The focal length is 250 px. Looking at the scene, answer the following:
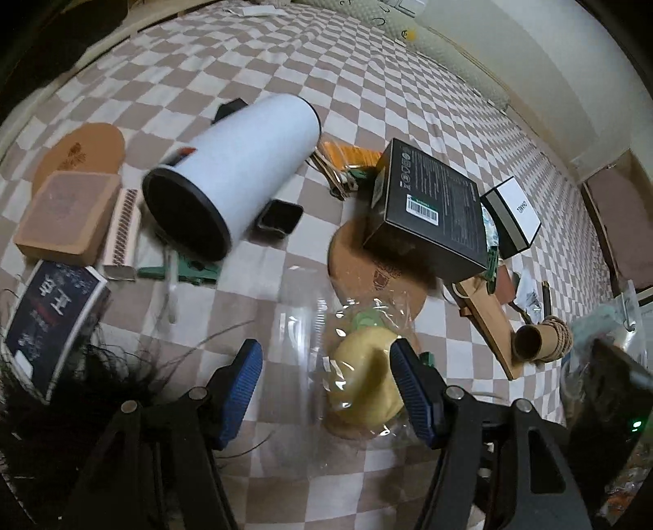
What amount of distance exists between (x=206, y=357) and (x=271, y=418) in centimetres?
5.2

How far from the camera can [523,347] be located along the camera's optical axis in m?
0.215

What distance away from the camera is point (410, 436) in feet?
0.529

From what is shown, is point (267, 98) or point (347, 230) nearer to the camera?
point (267, 98)

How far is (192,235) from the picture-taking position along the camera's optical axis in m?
0.128

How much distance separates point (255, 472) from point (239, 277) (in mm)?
123

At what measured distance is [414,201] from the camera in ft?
0.551

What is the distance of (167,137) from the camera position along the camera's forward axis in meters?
0.153

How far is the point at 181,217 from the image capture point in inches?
4.73

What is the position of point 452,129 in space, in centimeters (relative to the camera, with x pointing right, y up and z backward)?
(23.7, 27.7, -35.5)

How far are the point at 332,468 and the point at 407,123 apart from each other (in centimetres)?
40.6

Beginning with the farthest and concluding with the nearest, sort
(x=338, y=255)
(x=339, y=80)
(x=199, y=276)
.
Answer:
1. (x=339, y=80)
2. (x=338, y=255)
3. (x=199, y=276)

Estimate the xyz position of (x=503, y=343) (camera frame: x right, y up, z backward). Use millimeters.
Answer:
(202, -72, -222)

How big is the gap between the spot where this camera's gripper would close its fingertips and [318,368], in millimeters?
31

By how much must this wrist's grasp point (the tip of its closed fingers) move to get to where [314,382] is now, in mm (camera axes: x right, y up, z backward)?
(-5, -30, -18)

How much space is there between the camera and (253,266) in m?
0.159

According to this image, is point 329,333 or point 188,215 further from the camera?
point 329,333

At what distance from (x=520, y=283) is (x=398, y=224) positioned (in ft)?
0.790

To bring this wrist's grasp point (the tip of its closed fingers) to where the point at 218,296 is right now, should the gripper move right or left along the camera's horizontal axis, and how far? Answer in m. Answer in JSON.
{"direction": "left", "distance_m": 0.064}

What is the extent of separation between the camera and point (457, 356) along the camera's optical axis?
0.207 m

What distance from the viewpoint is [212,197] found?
10.1 cm

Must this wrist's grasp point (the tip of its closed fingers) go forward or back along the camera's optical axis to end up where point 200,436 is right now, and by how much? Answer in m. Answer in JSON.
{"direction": "back", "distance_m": 0.079}

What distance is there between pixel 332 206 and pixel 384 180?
4.9 cm

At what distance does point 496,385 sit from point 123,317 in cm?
33.6

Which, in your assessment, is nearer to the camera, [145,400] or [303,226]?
[145,400]

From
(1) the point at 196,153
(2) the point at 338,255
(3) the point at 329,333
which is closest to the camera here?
(1) the point at 196,153

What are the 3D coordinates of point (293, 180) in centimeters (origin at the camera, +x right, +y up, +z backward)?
(-2.5, 8.2, -19.5)
